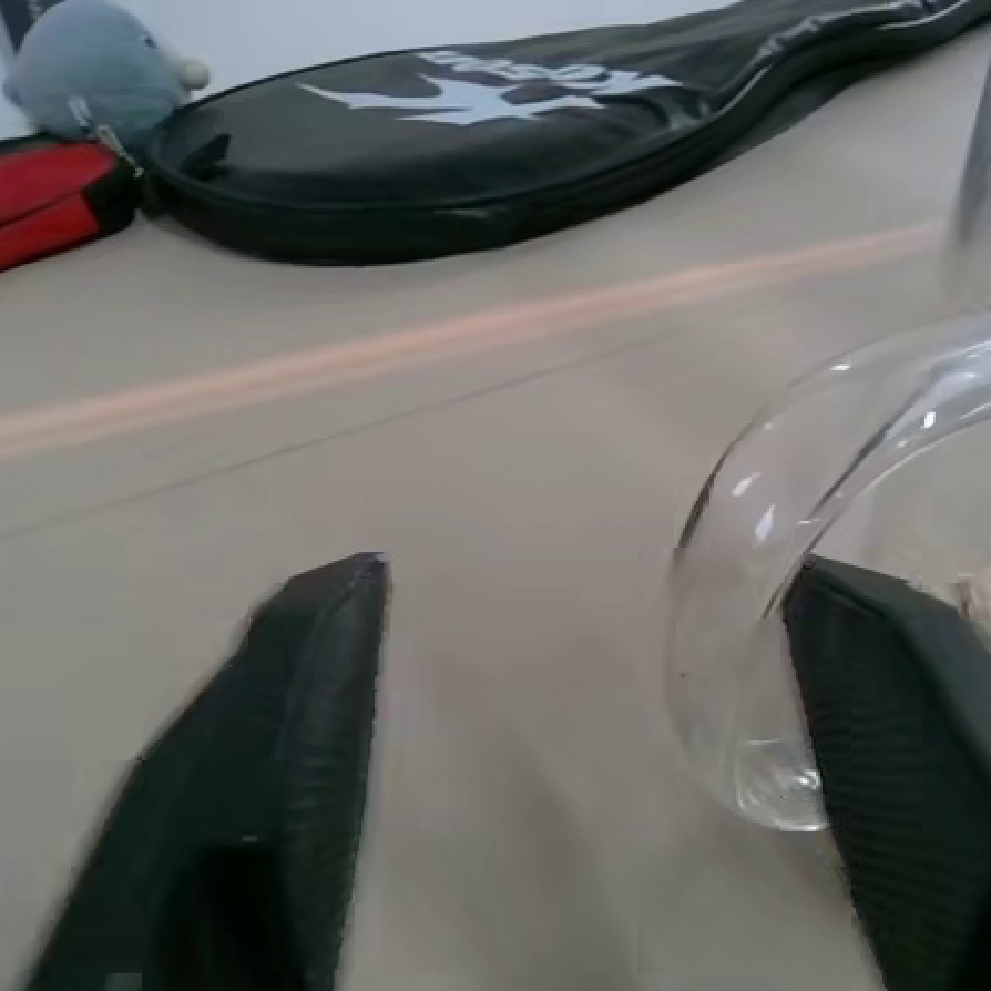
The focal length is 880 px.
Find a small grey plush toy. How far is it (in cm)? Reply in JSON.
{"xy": [89, 78], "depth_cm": 38.6}
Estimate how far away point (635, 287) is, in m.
0.295
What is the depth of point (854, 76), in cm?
48.0
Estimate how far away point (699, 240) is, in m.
0.324
